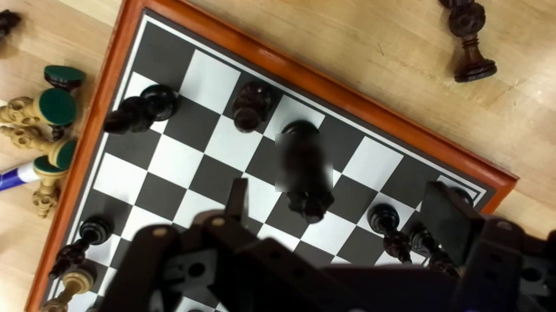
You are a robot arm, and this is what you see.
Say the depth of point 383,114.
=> 27.5 cm.
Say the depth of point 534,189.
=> 31.4 cm.
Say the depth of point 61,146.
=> 27.9 cm.
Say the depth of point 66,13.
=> 26.5 cm.
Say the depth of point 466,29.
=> 24.6 cm.
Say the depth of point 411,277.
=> 9.0 cm.
